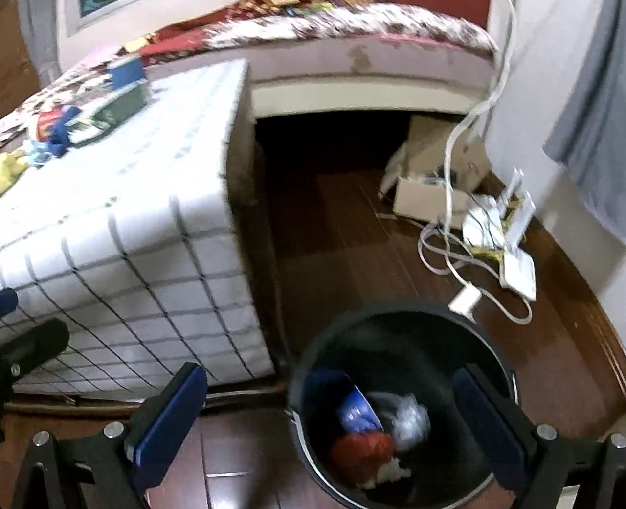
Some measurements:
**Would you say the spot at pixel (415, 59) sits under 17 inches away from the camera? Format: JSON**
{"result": false}

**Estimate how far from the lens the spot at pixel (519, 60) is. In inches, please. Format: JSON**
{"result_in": 23.1}

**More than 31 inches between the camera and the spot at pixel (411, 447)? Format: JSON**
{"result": false}

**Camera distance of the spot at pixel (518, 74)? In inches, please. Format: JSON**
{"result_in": 24.1}

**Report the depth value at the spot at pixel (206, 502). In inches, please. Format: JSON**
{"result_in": 13.6}

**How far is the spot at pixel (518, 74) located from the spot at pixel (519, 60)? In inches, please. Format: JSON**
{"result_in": 1.8}

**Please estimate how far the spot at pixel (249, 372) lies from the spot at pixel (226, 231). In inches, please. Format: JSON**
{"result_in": 8.9}

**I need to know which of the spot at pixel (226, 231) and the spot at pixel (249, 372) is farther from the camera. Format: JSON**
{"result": "spot at pixel (249, 372)"}

